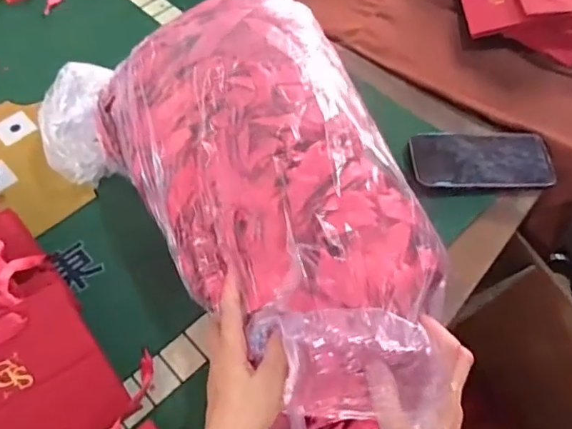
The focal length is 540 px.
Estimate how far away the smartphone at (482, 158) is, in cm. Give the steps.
Opposite edges: (409, 161), (552, 161)
Real size across the view ≈ 16.9 cm
Apparent size = 552 - 409 = 143 px
Depth = focal length * real size / apparent size = 540 * 16.9 / 143 = 63.8 cm
